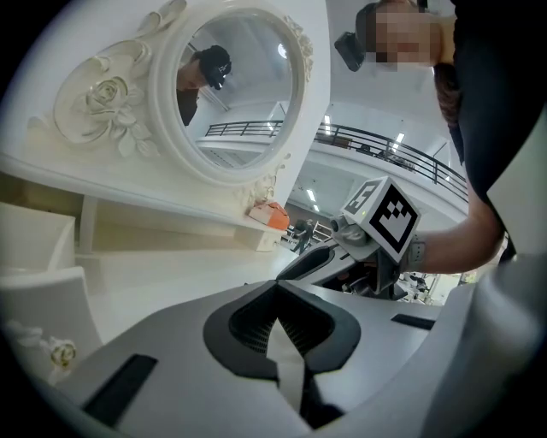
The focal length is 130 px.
### Is it the spot at pixel (213, 289) or the spot at pixel (301, 198) that's closer to the camera?
(1) the spot at pixel (301, 198)
(2) the spot at pixel (213, 289)
2

### quick q: the spot at pixel (329, 156) farther from cam than the spot at pixel (344, 248)?
(1) No
(2) Yes
2

### checking depth order, the spot at pixel (336, 177) or the spot at pixel (257, 244) nearer the camera?
(1) the spot at pixel (336, 177)
(2) the spot at pixel (257, 244)
2

### Guess how far the spot at pixel (175, 161) is from the lens.
(1) 853 millimeters
(2) 1743 millimeters
(3) 204 millimeters
(4) 417 millimeters
3

### Give me the direct distance from the spot at pixel (257, 244) to the spot at pixel (213, 289).
(1) 251 millimeters
(2) 71 millimeters
(3) 134 millimeters
1

